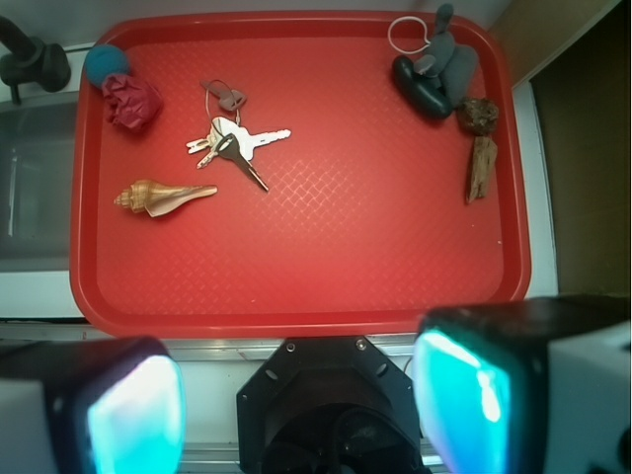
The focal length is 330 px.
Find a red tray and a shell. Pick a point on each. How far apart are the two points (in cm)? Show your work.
Red tray: pixel (297, 286), depth ≈ 28.7 cm
Shell: pixel (162, 197), depth ≈ 27.4 cm
Offset in the image plane ≈ 13.9 cm
Depth offset = 28.7 - 27.4 = 1.3 cm
Distance = √(offset in the image plane² + depth offset²) = √(13.9² + 1.3²) = 14.0 cm
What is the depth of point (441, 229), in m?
0.294
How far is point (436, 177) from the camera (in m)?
0.298
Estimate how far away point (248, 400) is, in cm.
24.6
